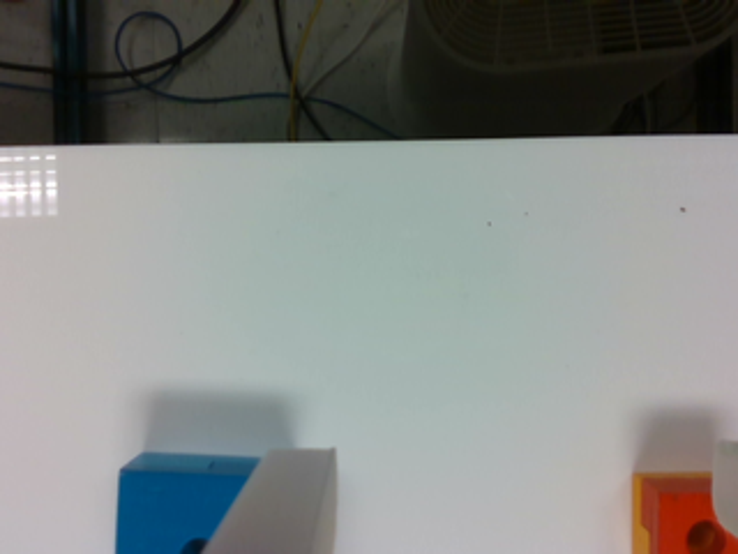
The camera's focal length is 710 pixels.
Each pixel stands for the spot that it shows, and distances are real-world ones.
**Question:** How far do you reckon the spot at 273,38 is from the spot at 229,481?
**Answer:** 114.1 cm.

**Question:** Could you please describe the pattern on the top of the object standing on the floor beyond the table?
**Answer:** It has a grille-like pattern of slots and bars.

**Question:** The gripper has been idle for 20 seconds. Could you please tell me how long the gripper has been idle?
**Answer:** 20 seconds

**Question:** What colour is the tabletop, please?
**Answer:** White

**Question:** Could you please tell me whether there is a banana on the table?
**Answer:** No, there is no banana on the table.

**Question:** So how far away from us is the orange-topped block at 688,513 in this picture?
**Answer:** 29.4 cm.

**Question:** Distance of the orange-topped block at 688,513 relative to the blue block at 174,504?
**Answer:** 21.3 cm.

